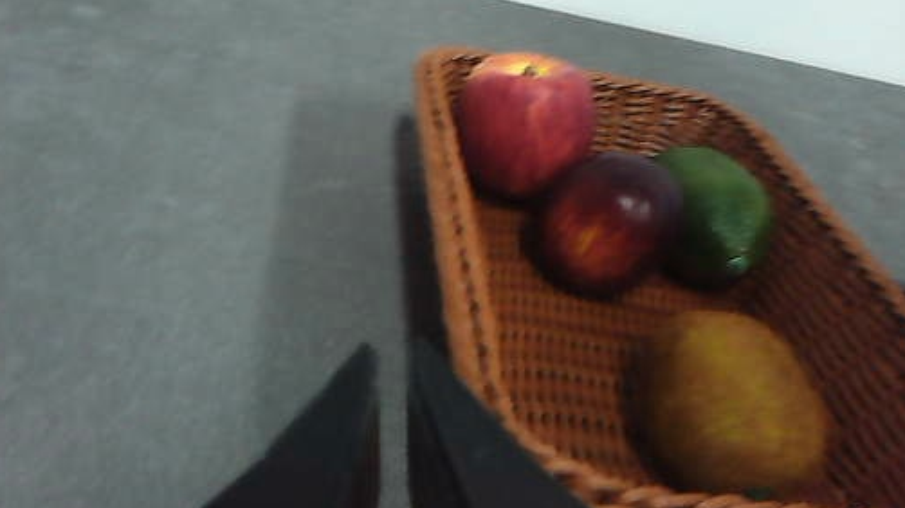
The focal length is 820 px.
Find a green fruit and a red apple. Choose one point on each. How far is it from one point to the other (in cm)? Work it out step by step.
Green fruit: at (727, 222), depth ≈ 36.3 cm
Red apple: at (527, 114), depth ≈ 38.1 cm
Gap in the image plane ≈ 9.9 cm
Depth gap = 38.1 − 36.3 = 1.8 cm
Total distance = √(gap in the image plane² + depth gap²) = √(9.9² + 1.8²) = 10.1 cm
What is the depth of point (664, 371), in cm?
28.5
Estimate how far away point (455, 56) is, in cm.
43.6
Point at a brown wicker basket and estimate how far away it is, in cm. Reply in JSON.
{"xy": [543, 353], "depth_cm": 32.8}
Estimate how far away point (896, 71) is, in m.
0.790
